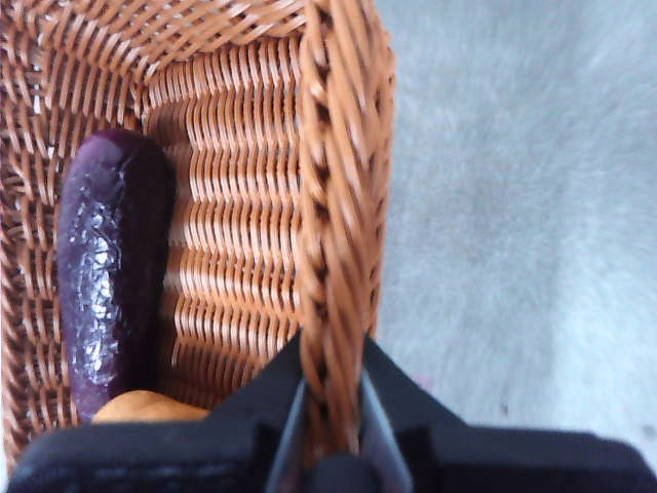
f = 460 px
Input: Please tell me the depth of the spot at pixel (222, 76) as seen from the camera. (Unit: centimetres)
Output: Somewhere near 19.2 cm.
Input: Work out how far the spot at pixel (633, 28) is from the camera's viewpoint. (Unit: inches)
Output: Estimated at 7.4 in.
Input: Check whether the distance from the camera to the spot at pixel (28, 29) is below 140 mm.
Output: nope
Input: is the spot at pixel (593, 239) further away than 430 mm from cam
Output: nope
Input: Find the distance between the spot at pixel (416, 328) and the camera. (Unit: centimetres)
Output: It's about 22.2 cm away.
